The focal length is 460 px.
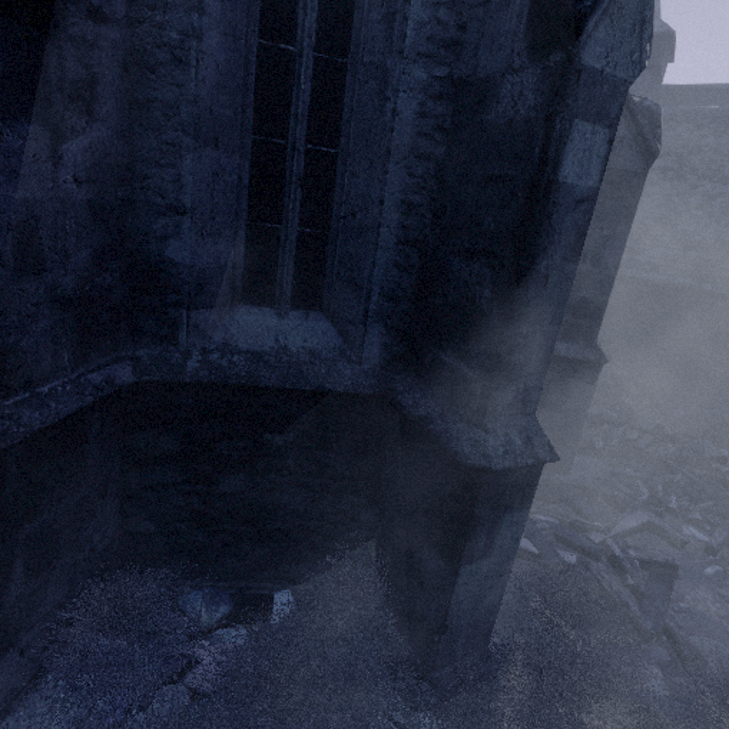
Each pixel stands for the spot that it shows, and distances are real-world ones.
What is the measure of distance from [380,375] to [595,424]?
248 inches

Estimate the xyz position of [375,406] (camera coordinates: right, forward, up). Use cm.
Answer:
(10, 383, -34)

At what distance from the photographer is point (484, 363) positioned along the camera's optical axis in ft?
9.98

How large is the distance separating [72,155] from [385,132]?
1996mm

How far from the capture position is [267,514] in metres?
3.95

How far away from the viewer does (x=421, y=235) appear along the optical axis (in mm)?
3454

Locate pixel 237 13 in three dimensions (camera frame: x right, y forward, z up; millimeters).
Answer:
(-877, 3086, 2425)

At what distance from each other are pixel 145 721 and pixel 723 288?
15292mm

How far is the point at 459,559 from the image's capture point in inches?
129

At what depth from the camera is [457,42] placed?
3.02 m

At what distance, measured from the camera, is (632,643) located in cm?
444

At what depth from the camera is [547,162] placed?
252 centimetres

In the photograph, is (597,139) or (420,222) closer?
(597,139)

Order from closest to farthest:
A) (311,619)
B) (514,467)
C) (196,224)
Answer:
1. (514,467)
2. (196,224)
3. (311,619)

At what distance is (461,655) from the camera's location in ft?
12.4

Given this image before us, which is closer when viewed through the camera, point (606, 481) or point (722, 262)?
point (606, 481)

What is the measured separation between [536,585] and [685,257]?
12.6 metres

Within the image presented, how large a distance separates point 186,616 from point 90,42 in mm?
4244

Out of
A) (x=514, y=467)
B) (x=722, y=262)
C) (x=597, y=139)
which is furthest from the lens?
(x=722, y=262)

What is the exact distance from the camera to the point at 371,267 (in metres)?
3.54

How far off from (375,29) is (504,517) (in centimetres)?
364

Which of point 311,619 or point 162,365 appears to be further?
point 311,619

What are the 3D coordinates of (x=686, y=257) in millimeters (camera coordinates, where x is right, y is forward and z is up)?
(9617, 13209, 3212)
